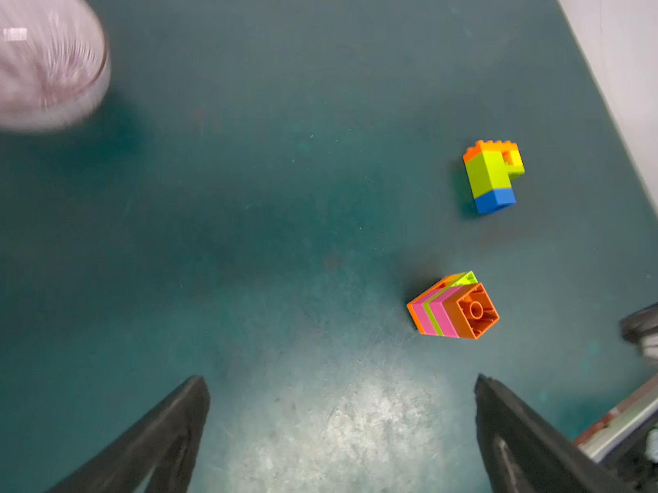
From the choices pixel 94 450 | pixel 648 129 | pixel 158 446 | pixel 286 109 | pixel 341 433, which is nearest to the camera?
pixel 158 446

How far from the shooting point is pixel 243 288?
0.806 feet

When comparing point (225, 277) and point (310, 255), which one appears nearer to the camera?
point (225, 277)

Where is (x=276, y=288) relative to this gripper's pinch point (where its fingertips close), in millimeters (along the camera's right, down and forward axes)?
(-52, -13, 157)

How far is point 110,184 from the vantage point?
0.23 metres

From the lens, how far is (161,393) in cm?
21.5

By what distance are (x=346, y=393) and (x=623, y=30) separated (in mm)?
745

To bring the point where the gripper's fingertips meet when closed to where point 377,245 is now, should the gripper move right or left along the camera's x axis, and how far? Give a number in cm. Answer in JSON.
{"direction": "right", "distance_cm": 4.6}

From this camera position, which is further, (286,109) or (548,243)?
(548,243)

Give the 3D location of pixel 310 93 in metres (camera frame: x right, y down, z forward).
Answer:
(-0.020, -0.161, 0.307)

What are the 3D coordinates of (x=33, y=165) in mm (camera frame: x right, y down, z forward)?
(-226, -59, 223)

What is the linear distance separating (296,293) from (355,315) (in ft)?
0.20

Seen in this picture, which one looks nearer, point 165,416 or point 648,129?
point 165,416

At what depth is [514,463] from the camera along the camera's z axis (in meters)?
0.08

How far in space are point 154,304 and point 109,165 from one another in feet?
0.38

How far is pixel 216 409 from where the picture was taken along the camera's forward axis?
22.2 cm

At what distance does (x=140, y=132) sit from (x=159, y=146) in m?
0.02

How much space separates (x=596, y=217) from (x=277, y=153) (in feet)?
1.61

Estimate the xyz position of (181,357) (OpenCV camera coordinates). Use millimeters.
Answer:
(-113, 80, 223)

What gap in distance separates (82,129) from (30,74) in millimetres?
51

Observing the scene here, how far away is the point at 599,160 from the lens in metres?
0.44

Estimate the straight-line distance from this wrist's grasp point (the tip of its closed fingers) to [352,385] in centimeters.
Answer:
17.3

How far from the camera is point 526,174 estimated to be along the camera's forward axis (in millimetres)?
379

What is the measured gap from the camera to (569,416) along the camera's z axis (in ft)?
1.03

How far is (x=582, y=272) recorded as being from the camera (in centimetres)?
37.0

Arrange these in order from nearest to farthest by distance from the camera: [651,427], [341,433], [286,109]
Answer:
1. [341,433]
2. [286,109]
3. [651,427]

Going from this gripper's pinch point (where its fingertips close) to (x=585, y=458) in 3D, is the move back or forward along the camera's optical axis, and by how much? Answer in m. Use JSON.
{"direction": "back", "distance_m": 0.037}
